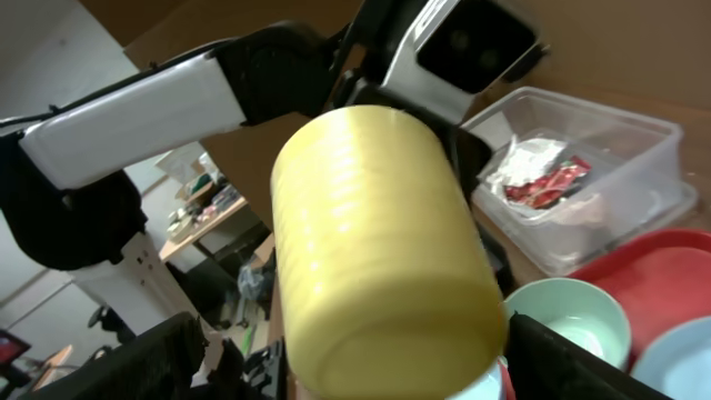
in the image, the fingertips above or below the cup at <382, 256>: Below.
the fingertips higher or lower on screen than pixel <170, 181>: Lower.
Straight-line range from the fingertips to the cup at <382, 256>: 0.030 metres.
